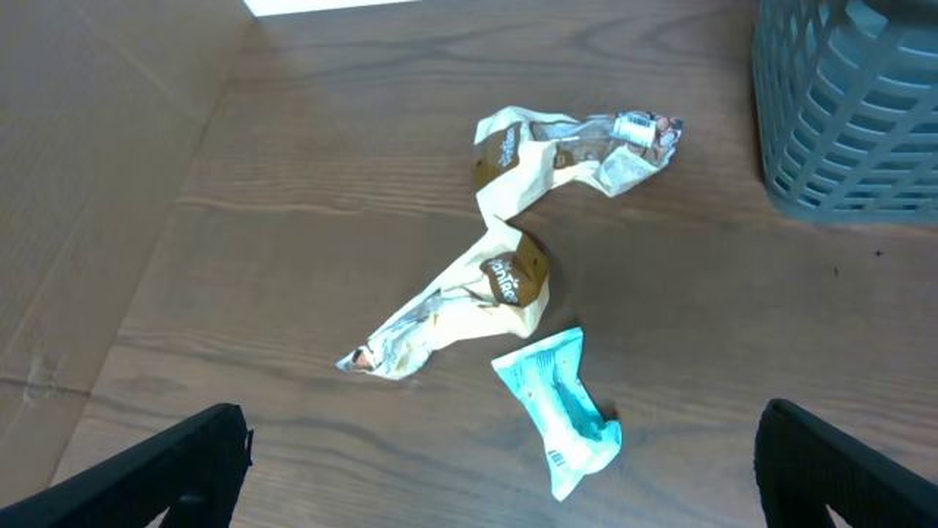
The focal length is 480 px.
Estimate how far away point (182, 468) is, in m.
0.080
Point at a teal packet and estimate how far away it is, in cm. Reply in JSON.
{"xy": [538, 368], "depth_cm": 39.8}
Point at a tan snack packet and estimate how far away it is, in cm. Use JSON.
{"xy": [487, 295], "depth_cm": 43.6}
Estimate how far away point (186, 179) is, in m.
0.656
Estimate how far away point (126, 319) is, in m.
0.587
